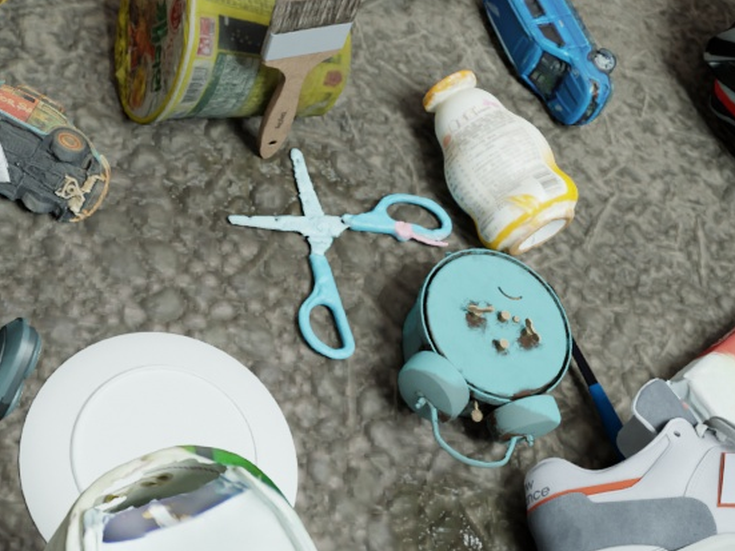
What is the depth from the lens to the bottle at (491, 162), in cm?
71.6
